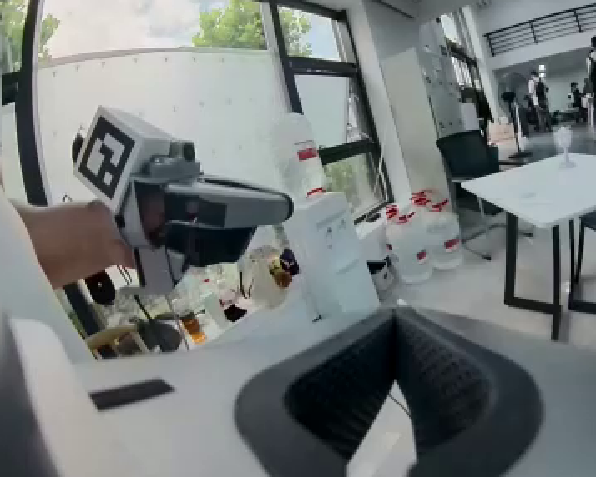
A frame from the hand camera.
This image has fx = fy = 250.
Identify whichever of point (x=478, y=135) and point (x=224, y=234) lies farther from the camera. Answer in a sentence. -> Point (x=478, y=135) is farther.
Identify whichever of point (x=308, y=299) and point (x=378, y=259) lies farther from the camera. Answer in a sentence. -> Point (x=378, y=259) is farther.
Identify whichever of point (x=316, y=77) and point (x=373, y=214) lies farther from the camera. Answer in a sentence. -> Point (x=373, y=214) is farther.
